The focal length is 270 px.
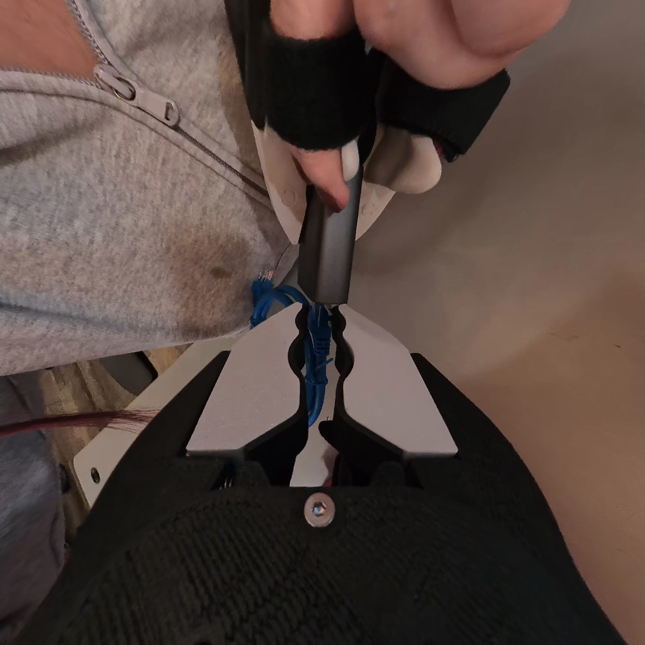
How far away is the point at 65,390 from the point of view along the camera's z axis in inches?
86.35

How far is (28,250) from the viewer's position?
133mm

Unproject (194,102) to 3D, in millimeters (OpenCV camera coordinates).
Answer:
(-68, -116, 143)

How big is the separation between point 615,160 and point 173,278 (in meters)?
0.32

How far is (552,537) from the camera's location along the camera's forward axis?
0.05 metres

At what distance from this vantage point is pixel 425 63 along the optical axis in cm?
6.4

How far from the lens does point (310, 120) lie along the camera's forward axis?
0.269 feet

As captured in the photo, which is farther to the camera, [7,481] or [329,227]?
[7,481]

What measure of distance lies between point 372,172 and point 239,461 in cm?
12.5

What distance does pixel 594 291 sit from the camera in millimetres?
200

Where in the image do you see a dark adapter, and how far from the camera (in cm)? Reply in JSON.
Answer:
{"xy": [328, 251], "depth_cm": 11.9}

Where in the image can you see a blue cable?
[315, 356]

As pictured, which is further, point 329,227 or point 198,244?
point 198,244

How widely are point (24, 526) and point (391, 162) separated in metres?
0.34

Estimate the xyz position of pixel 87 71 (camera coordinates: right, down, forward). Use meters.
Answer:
(-0.099, -0.106, 0.114)

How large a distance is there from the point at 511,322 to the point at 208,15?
0.27 meters

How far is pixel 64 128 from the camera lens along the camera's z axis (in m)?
0.12

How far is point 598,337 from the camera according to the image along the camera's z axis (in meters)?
0.20

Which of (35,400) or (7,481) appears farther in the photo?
(35,400)
